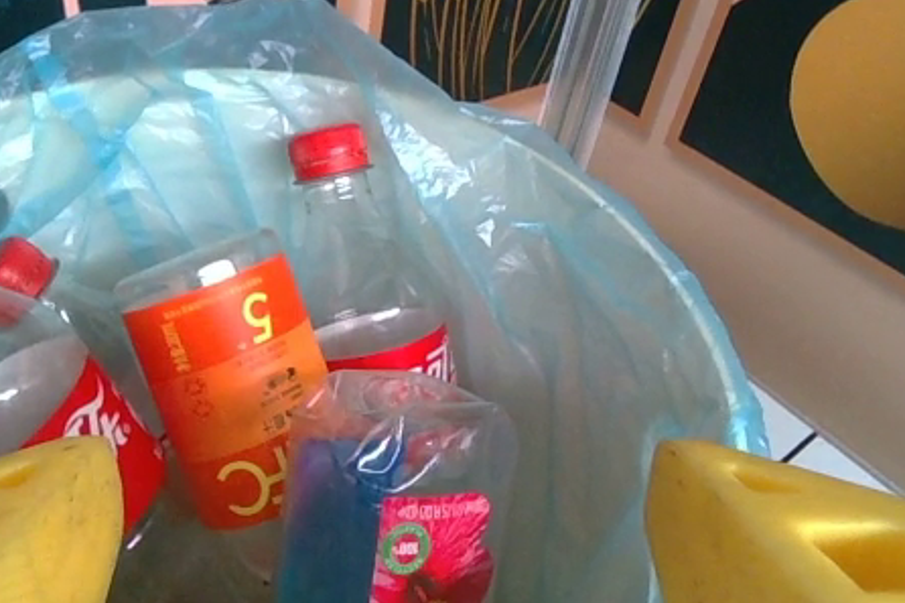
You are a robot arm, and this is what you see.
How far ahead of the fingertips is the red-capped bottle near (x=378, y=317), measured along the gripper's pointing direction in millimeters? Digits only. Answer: 183
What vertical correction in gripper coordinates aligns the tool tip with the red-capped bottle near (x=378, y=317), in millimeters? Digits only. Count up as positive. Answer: -109
